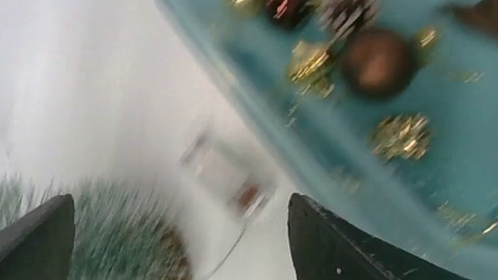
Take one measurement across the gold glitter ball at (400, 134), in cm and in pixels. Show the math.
Actual span ≈ 2.7 cm
Opposite edges: (400, 115), (401, 158)
Span in the image = √((401 - 400)² + (158 - 115)²) = 43 px
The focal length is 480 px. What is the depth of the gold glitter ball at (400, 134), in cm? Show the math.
Distance = focal length · actual span / span in the image = 480 · 2.7 / 43 = 30.1 cm
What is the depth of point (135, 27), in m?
0.46
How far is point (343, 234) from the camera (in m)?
0.11
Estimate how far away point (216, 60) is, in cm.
30.6
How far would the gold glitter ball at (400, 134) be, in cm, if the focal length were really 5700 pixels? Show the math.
Distance = focal length · actual span / span in the image = 5700 · 2.7 / 43 = 357.9 cm
